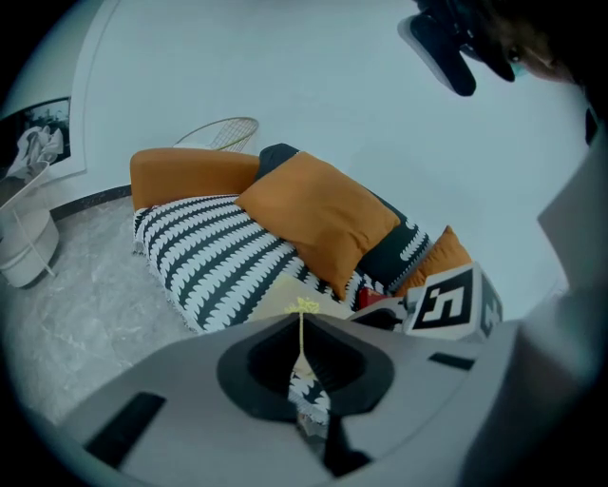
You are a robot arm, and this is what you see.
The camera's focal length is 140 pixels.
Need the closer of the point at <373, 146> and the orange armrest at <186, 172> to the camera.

The orange armrest at <186, 172>.

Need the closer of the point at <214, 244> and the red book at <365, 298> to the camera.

The point at <214, 244>.

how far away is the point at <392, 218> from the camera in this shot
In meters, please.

About 0.461 meters.

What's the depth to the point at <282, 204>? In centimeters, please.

About 43.2 centimeters.

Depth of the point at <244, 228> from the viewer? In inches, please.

About 17.3 inches.

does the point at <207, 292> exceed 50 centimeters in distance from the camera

No.

